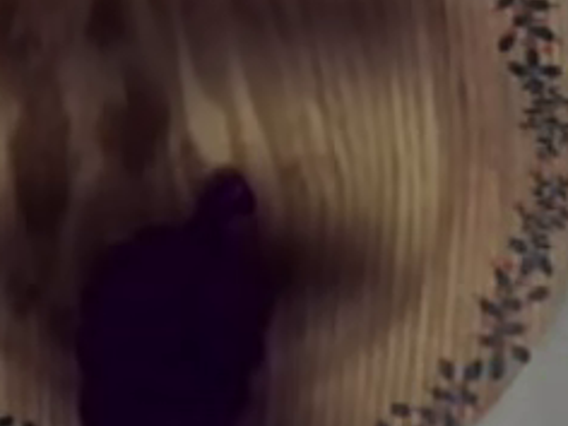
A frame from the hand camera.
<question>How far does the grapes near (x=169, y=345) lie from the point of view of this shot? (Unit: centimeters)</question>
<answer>29.8 cm</answer>
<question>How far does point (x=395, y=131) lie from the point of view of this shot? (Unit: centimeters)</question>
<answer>33.8 cm</answer>
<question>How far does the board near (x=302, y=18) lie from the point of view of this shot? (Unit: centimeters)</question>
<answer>33.7 cm</answer>
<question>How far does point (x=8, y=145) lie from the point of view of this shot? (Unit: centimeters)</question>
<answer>34.5 cm</answer>
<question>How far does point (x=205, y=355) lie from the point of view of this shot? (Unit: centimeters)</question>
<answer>29.9 cm</answer>
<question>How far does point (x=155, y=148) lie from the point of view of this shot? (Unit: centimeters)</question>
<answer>34.2 cm</answer>
